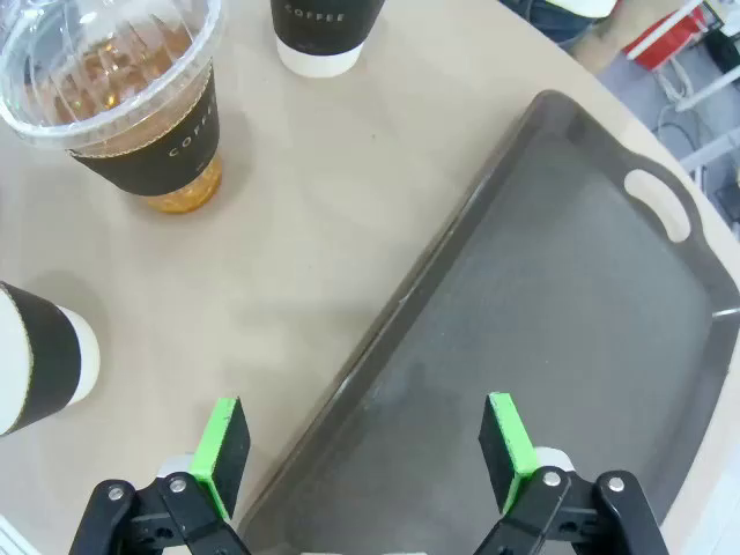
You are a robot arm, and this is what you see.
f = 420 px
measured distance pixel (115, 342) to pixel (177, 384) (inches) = 1.9
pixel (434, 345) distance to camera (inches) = 10.0
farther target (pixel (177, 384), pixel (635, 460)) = pixel (635, 460)
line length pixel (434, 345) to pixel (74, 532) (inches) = 11.0
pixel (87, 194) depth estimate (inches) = 9.0
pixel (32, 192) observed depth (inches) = 8.7
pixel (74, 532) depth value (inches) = 7.8
